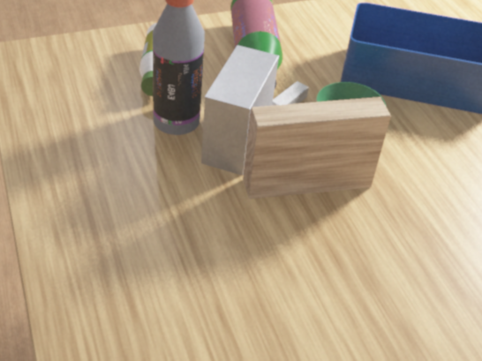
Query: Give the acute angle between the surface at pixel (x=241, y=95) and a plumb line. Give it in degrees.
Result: ~90 deg
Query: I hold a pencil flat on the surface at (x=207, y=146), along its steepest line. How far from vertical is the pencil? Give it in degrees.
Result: ~0 deg
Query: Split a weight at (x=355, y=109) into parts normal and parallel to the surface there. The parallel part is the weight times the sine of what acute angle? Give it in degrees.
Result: ~0 deg
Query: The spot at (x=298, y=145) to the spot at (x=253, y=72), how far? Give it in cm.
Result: ~10.3 centimeters
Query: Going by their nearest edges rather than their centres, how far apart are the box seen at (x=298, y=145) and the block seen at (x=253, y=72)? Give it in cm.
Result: ~0.6 centimeters
